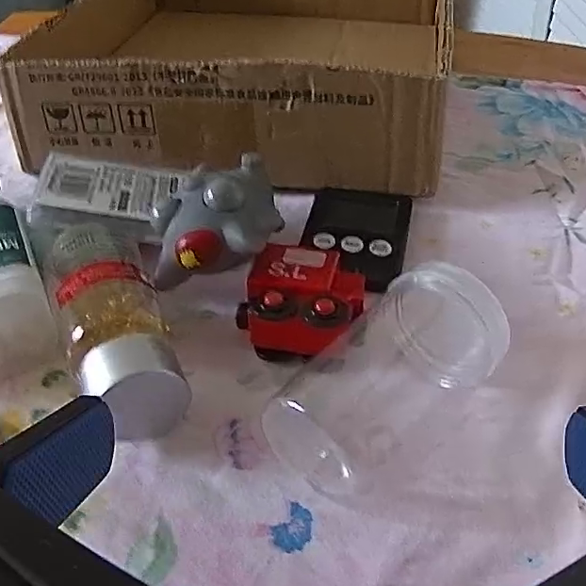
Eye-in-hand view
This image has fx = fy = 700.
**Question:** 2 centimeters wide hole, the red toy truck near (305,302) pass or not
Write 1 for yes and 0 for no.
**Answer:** 0

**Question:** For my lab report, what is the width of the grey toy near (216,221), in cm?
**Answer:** 5.2 centimeters.

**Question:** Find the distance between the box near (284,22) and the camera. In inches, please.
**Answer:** 22.0 inches.

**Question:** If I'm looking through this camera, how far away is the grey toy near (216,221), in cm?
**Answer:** 29.0 centimeters.

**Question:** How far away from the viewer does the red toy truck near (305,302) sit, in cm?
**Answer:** 29.1 centimeters.

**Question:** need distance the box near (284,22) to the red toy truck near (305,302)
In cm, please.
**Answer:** 34.1 centimeters.

